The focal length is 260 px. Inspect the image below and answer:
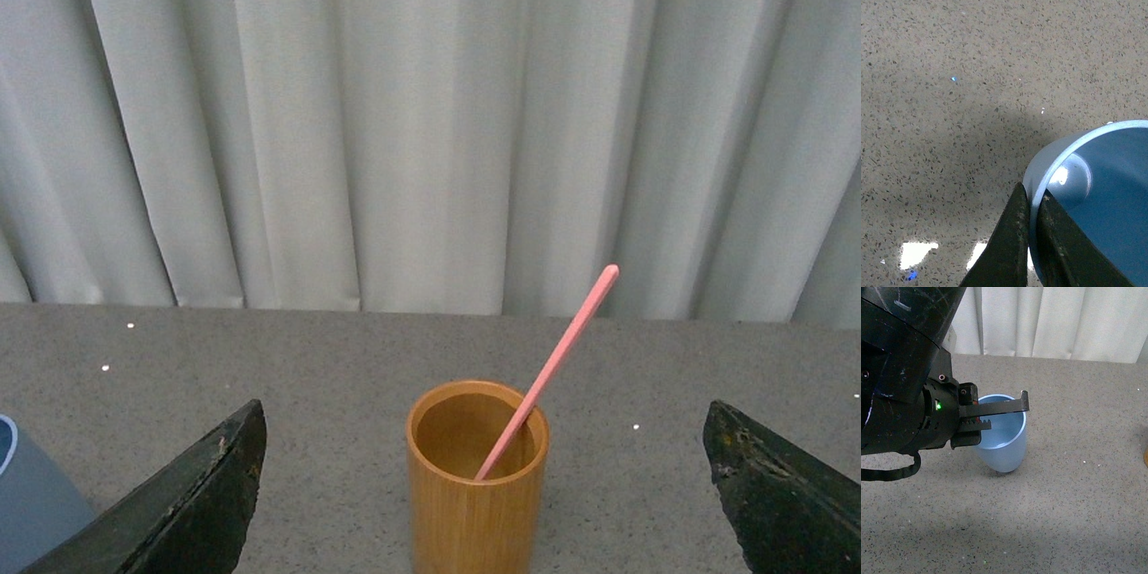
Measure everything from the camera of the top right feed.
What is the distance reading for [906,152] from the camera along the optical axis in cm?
19.7

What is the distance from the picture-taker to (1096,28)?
257 millimetres

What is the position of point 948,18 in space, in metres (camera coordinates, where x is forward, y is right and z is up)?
(0.226, -0.050, 0.111)

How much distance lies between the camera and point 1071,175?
0.17m

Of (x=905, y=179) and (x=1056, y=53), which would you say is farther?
(x=1056, y=53)

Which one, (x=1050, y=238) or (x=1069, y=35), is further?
(x=1069, y=35)

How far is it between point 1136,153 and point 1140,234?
0.139ft

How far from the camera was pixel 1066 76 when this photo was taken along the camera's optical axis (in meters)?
0.24

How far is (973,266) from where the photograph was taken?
0.06 meters

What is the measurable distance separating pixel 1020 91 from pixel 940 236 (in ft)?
0.45

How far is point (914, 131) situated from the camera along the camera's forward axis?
0.659 ft

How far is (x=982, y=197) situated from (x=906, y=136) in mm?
76

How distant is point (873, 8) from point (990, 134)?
145 millimetres

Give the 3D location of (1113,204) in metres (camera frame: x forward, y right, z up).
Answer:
(0.153, 0.066, -0.037)

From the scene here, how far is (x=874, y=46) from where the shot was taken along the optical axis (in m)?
0.21

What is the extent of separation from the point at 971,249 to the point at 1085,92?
171 millimetres

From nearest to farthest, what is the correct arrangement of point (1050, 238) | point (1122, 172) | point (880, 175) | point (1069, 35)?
point (1050, 238)
point (1122, 172)
point (880, 175)
point (1069, 35)

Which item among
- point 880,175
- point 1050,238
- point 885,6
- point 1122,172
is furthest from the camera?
point 885,6

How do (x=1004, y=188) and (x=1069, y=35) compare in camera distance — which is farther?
(x=1069, y=35)

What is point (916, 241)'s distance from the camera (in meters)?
0.19

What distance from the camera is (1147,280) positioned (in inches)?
4.41

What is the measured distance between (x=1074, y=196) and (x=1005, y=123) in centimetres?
8.3

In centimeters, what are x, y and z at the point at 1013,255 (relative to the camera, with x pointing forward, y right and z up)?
(6.4, 0.2, -2.8)
